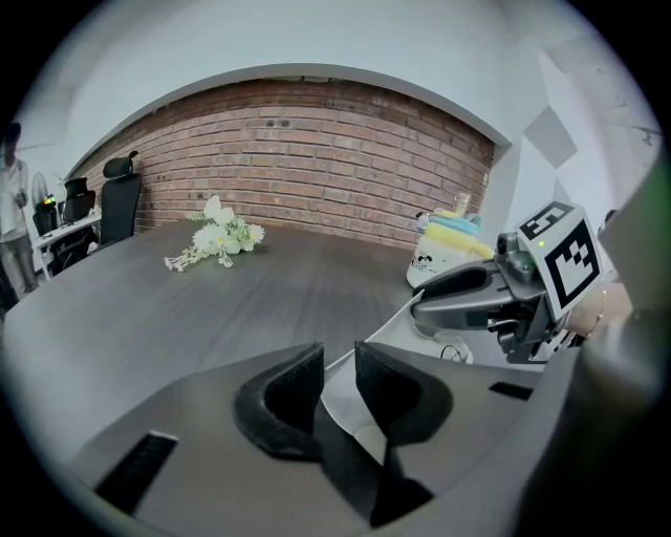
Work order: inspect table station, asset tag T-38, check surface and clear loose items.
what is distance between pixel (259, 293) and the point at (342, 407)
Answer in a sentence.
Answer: The actual distance between pixel (259, 293) and the point at (342, 407) is close to 18.1 cm.
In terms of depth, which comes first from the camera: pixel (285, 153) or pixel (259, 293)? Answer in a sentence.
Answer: Of the two, pixel (285, 153) and pixel (259, 293), the one nearest the camera is pixel (259, 293).
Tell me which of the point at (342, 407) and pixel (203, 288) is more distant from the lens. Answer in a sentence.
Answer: When the point at (342, 407) and pixel (203, 288) are compared by camera distance, the farther is pixel (203, 288).
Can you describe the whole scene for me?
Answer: A fisheye view shows a dark table with white flowers and a white container holding colourful soft items. In front, a gripper with black jaws and a second gripper with a black-and-white marker are at a pale, flexible item. Behind them are a curved brick wall, office chairs and a person standing at the left edge.
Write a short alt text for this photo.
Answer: Two grippers hold a pale, flexible item over a dark table in a room with a brick wall.
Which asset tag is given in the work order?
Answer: T-38
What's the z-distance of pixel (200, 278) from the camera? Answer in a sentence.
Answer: Pixel (200, 278) is at a depth of 21.5 cm.
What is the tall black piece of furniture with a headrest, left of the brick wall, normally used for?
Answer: Sitting on, usually at a desk
